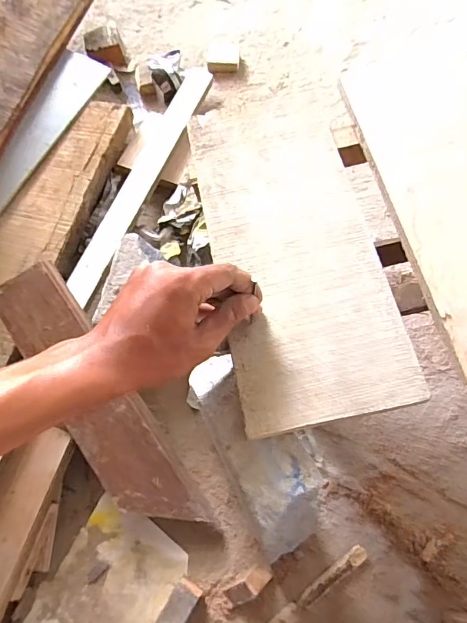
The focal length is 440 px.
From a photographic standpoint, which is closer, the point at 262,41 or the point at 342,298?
the point at 342,298

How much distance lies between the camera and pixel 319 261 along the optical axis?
15.21 inches

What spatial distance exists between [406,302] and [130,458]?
350mm

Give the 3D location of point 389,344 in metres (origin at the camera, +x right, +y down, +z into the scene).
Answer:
(0.126, 0.027, 0.348)

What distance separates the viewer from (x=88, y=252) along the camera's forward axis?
597 millimetres

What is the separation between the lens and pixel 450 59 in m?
0.66

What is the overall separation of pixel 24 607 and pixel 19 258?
1.399 feet

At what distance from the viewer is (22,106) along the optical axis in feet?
2.25

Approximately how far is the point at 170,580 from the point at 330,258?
401mm

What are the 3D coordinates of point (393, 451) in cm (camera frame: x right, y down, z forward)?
(19.5, 16.9, 51.8)

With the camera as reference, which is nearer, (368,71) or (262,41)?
(368,71)

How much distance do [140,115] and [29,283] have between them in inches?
13.48

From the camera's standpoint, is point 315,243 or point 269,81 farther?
point 269,81

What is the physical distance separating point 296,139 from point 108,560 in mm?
513

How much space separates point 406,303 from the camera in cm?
38.3

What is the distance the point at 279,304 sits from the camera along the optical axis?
0.38 m

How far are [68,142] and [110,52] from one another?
203 millimetres

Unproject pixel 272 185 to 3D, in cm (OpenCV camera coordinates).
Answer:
(3.8, -12.1, 42.5)

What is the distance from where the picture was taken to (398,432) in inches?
20.71

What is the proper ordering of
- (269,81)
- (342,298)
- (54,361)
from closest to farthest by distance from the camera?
(54,361) → (342,298) → (269,81)

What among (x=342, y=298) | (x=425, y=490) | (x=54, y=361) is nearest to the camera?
(x=54, y=361)

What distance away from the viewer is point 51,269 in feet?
1.82

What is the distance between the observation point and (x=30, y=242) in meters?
0.63
